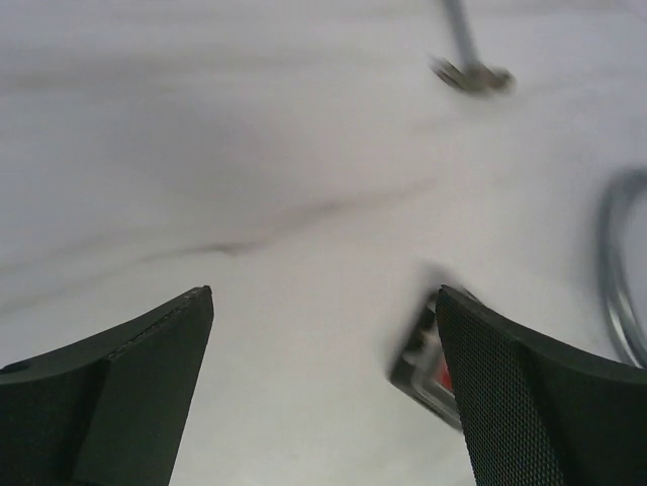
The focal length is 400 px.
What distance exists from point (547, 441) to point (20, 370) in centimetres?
9.8

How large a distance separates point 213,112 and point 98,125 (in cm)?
7.2

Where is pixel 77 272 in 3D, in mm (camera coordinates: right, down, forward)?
(-143, 16, 227)

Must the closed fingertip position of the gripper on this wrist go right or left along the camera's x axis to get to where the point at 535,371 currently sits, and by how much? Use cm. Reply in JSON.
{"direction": "right", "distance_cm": 4.5}

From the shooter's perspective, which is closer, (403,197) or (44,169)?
(44,169)

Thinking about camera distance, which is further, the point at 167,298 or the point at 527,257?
the point at 527,257

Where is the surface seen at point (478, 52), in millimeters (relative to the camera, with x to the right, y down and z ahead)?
(152, -189, 387)

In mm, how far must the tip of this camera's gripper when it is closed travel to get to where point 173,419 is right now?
61

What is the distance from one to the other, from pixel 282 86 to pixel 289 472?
27.1 cm

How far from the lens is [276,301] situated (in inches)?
10.74

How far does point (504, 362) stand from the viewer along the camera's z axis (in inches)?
3.39

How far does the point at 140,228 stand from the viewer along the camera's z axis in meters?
0.244

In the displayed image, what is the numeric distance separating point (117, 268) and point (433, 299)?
234 mm

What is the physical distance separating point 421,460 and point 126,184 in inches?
11.34

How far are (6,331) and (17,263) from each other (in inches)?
1.44

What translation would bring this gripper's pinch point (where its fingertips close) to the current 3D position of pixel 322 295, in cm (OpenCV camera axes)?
(0.5, 1.8, 13.7)

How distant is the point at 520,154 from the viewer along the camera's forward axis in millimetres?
394

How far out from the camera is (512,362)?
82mm

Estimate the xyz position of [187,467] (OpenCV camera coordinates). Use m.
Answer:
(-0.083, 0.134, 0.237)

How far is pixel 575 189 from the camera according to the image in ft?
1.394

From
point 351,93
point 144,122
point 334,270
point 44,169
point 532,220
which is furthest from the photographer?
point 532,220

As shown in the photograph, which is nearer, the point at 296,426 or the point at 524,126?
the point at 296,426

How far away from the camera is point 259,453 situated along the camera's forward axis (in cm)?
25.4

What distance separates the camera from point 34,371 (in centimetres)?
7.4

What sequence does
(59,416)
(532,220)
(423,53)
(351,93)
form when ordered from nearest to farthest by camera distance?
1. (59,416)
2. (351,93)
3. (423,53)
4. (532,220)

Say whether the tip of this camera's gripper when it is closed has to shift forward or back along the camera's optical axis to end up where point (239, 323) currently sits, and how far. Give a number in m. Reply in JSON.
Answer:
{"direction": "forward", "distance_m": 0.111}

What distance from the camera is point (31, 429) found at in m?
0.066
